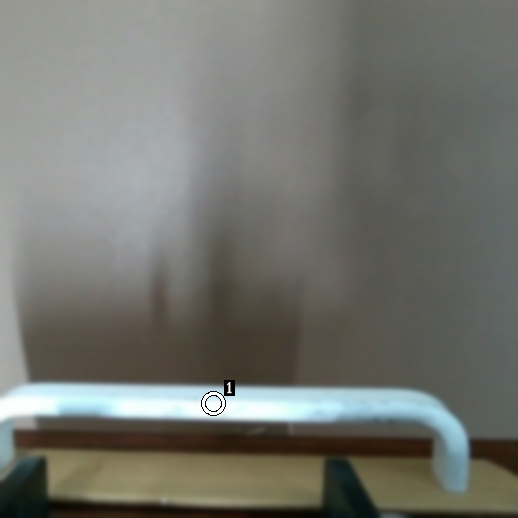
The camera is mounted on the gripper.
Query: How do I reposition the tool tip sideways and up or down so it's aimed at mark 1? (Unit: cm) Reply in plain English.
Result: Move 0.9 centimeters to the right and 2.7 centimeters up to align with mark 1.
